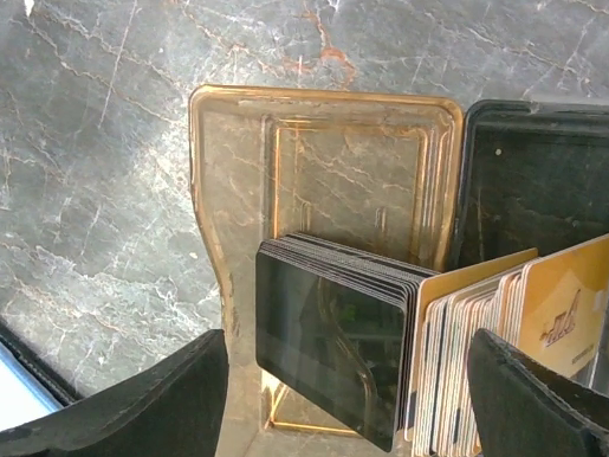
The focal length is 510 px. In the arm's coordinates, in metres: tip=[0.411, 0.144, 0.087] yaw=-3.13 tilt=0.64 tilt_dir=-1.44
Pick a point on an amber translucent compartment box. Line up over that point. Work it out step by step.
Amber translucent compartment box: at (324, 163)
Where the gripper would land: (353, 315)
Error right in the image ≈ -0.016 m
Error up in the image ≈ 0.047 m
Image right, in the arm's axes = (cos(yaw), sin(yaw)) = (cos(-3.13), sin(-3.13)) = (-1.000, -0.012)
Image up, in the arm's axes = (-sin(yaw), cos(yaw)) = (0.012, -1.000)
Move = error right × image right + error up × image up = -0.016 × (-1.000, -0.012) + 0.047 × (0.012, -1.000) = (0.017, -0.047) m
Goal = tip + move = (0.411, 0.144) + (0.017, -0.047) = (0.428, 0.097) m
Distance to move = √(0.017² + (-0.047)²) = 0.050 m
Lined up before the move (within 0.02 m)? 0.050 ≥ 0.02, so no
